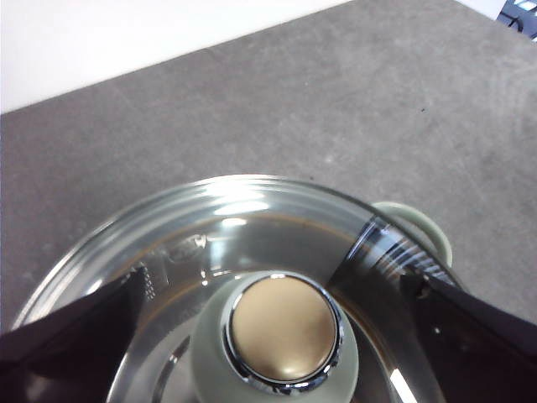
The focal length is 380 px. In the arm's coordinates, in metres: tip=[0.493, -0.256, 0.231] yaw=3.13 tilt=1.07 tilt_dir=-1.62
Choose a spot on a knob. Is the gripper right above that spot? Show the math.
Knob: at (284, 330)
Where the gripper would land: (270, 306)
Offset right in the picture: about 0.005 m
Offset up in the picture: about -0.010 m
Picture right, in the arm's axes = (cos(yaw), sin(yaw)) = (cos(3.13), sin(3.13)) = (-1.000, 0.012)
Picture up, in the arm's axes = (-sin(yaw), cos(yaw)) = (-0.012, -1.000)
Move = offset right * picture right + offset up * picture up = 0.005 * (-1.000, 0.012) + (-0.010) * (-0.012, -1.000) = (-0.005, 0.010) m
New position = tip + move = (0.493, -0.256) + (-0.005, 0.010) = (0.488, -0.246) m
Length of the move = sqrt((-0.005)^2 + 0.010^2) = 0.011 m
Lined up (within 0.02 m)? 0.011 < 0.02, so yes
